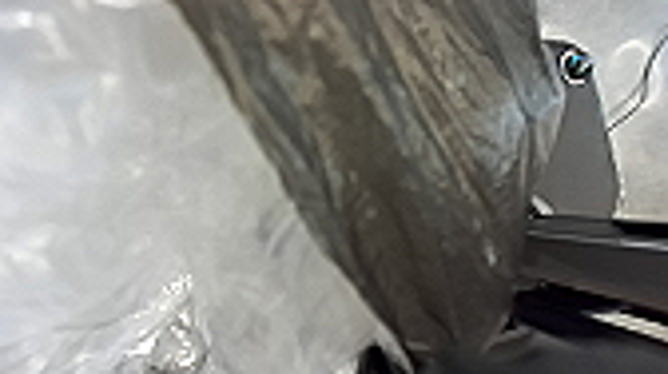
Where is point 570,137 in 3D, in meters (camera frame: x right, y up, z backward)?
(0.361, 0.076, -0.549)

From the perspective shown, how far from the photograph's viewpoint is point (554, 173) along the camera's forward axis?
532 mm

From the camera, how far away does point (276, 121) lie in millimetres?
109

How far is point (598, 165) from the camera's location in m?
0.561

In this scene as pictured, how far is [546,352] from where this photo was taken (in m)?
0.081

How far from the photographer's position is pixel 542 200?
51.9 cm

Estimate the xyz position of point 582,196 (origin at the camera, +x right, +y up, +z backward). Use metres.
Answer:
(0.376, -0.015, -0.545)

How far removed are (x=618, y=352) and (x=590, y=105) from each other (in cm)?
59.9

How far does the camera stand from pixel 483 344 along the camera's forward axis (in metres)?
0.137

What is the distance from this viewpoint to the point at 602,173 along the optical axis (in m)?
0.564

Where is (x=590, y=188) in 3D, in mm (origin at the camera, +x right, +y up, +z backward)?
(393, -3, -553)

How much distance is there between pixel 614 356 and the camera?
3.34 inches

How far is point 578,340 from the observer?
0.203 meters
